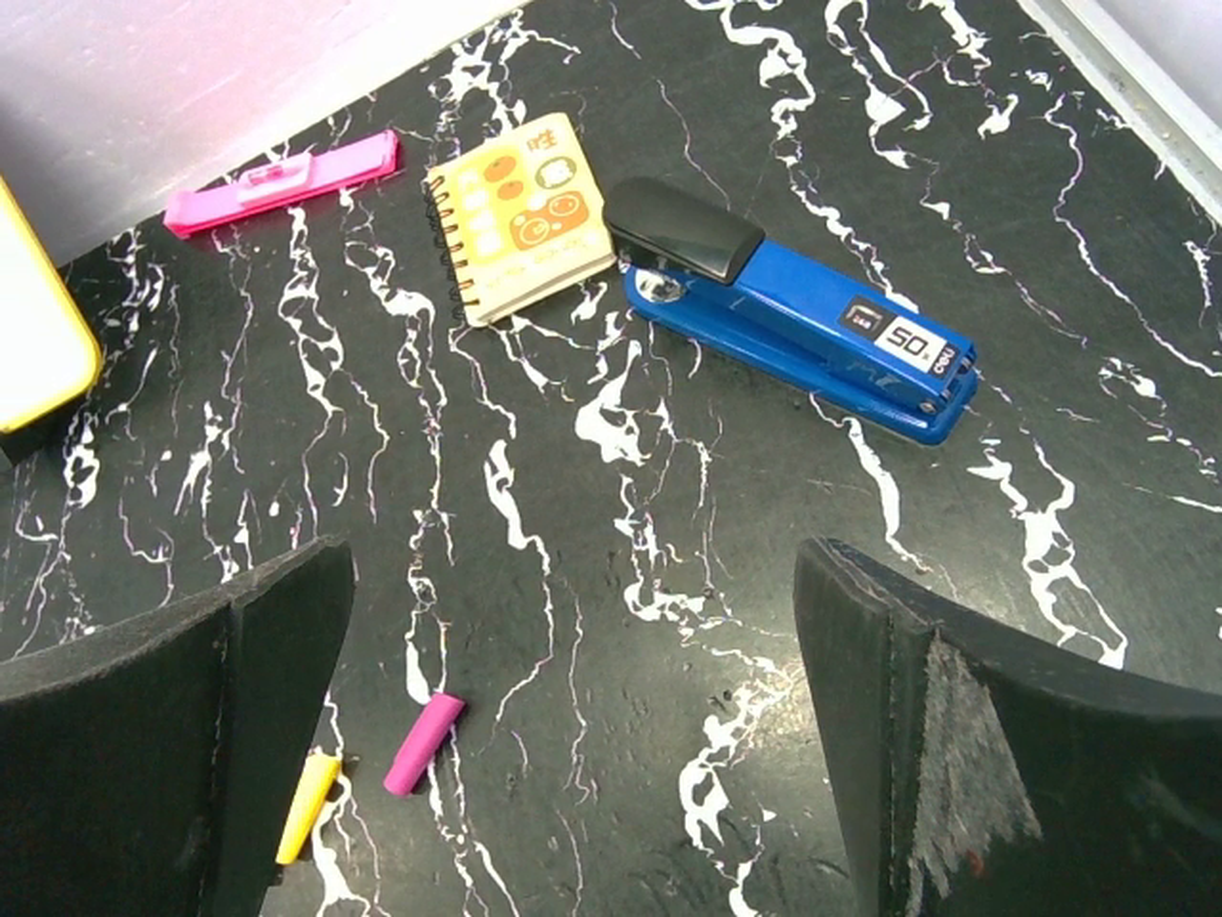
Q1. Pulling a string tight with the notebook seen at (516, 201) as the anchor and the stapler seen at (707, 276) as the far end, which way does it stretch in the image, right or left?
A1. right

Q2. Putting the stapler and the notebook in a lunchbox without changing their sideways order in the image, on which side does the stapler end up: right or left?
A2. right

